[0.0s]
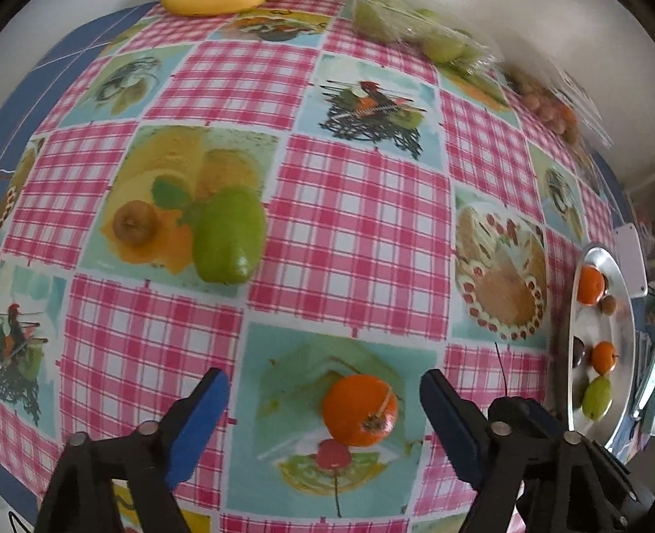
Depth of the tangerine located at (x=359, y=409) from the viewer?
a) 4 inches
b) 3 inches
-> a
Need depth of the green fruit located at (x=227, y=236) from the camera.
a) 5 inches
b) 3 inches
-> a
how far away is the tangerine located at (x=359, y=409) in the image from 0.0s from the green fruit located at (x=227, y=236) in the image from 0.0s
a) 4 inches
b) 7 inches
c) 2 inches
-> a
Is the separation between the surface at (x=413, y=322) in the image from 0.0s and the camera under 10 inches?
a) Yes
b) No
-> a
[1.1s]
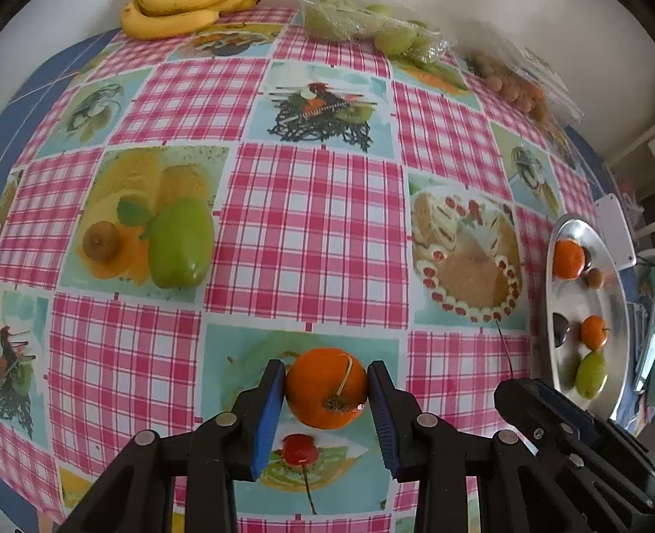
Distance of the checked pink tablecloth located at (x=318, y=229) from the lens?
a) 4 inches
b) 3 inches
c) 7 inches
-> c
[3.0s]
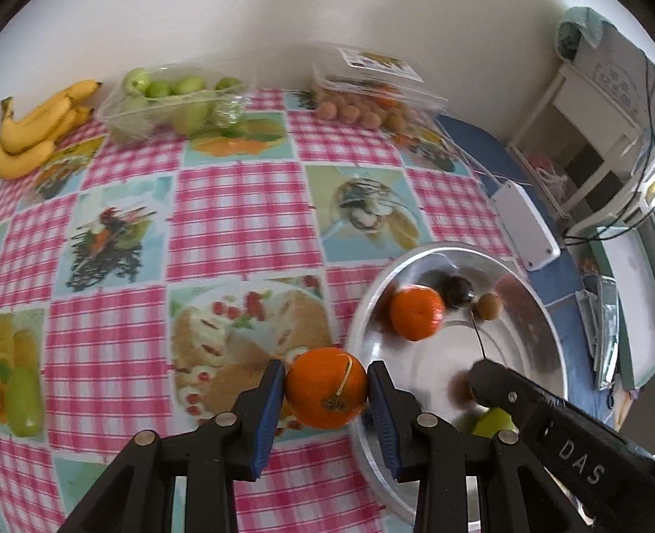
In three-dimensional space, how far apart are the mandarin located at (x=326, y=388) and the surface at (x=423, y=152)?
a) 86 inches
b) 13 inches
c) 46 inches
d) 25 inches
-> b
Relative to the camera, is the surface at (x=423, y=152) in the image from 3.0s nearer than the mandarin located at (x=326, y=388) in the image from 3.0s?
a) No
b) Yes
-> a
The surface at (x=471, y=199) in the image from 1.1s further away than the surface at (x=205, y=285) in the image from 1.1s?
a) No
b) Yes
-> b
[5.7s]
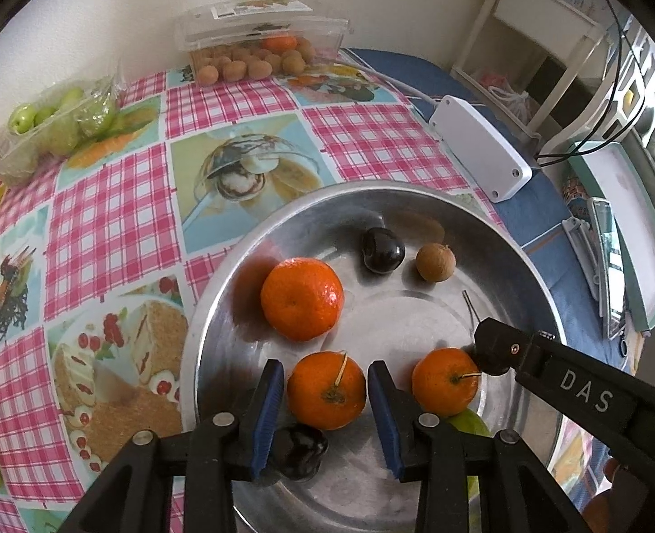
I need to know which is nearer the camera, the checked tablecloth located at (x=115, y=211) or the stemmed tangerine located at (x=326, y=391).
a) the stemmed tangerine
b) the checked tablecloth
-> a
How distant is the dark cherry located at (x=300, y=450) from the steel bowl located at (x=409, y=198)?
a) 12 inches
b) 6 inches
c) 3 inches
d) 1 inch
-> b
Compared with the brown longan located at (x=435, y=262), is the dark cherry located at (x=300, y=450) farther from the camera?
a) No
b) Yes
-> a
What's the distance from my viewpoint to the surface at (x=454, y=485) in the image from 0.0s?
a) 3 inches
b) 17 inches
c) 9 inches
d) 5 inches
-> d
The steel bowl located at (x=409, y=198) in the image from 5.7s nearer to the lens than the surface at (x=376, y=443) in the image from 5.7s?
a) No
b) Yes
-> a
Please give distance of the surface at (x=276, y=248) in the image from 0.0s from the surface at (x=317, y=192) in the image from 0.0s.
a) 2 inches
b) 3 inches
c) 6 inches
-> a
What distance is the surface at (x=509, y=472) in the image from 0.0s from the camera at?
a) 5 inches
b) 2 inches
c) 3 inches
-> b
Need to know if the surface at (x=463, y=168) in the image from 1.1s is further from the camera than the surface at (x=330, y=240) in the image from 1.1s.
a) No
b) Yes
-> b
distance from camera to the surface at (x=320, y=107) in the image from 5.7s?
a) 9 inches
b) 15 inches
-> a
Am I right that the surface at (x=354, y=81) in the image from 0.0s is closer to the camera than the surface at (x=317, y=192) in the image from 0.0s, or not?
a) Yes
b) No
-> b
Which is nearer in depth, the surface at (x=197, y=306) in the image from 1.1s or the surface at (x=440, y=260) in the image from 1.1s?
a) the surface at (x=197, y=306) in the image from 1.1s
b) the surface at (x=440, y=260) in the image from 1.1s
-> a
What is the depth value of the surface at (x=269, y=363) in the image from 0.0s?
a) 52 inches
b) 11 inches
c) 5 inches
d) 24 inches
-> c
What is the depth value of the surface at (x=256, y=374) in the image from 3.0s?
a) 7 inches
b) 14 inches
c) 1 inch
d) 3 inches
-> a
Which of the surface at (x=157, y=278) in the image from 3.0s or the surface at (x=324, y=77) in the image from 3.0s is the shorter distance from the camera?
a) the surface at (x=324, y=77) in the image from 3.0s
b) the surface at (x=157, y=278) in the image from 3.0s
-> b
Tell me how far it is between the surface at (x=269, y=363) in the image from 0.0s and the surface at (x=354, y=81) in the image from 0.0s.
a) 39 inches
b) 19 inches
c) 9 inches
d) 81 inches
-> c
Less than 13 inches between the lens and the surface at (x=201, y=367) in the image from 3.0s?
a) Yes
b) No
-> a
